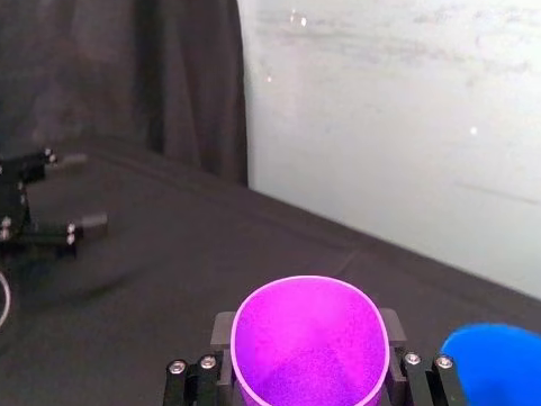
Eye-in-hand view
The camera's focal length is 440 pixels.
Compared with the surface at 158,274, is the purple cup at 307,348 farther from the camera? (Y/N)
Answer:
N
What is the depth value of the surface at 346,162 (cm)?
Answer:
Roughly 82.4 centimetres from the viewpoint.
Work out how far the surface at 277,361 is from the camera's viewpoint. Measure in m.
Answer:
0.191 metres, roughly.
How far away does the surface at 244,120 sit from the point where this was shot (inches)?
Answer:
The surface at 244,120 sits about 35.2 inches away.
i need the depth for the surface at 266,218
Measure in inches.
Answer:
It's 20.5 inches away.
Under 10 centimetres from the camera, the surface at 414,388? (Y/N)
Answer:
N
